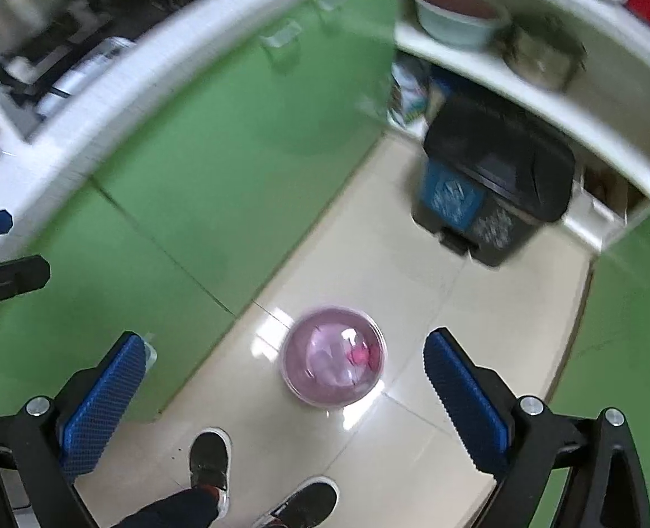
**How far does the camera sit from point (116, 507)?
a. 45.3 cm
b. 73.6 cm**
b

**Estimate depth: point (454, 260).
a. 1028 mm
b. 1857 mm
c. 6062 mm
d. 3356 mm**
a

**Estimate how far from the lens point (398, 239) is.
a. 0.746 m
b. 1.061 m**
b

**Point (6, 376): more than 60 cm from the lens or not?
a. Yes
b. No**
b

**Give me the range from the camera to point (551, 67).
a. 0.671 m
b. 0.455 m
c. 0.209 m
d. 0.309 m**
a

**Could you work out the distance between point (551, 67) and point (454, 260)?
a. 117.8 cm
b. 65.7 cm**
b

